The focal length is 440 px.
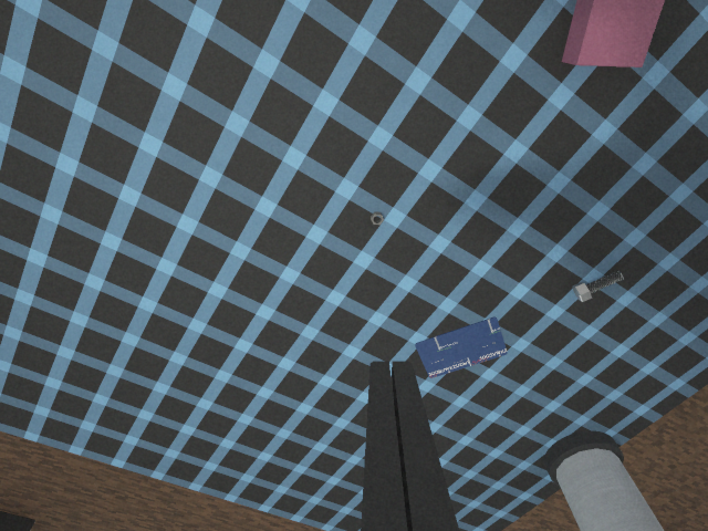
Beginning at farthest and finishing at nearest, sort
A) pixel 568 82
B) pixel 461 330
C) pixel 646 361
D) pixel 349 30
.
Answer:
pixel 646 361
pixel 461 330
pixel 568 82
pixel 349 30

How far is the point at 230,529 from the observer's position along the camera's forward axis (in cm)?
218.7

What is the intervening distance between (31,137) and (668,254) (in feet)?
1.791

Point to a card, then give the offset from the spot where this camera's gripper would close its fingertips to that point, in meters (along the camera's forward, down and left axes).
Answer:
[461,347], offset (0.318, 0.055, -0.101)

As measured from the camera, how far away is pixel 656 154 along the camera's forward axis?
353 millimetres

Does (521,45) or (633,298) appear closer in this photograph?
(521,45)

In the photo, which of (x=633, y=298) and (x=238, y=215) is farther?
(x=633, y=298)

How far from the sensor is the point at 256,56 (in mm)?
306

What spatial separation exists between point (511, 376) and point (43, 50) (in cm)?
50.2

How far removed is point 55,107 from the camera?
31.8 centimetres

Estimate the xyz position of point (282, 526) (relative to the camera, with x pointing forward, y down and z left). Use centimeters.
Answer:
(219.0, 131.0, 35.9)

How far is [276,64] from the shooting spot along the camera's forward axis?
30.9cm

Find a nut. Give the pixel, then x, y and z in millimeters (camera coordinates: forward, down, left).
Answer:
(378, 221), at (371, -37, -21)

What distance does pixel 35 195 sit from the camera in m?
0.351

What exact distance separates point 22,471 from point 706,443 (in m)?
3.046

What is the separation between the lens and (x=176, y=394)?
0.470 meters

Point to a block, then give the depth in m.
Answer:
[612, 32], 0.285 m

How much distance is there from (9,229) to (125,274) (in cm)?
9.6

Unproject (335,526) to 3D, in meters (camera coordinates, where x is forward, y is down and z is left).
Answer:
(0.612, 0.367, 0.026)

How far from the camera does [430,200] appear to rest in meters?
0.366

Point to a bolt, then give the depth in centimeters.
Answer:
(595,285), 40.4 centimeters
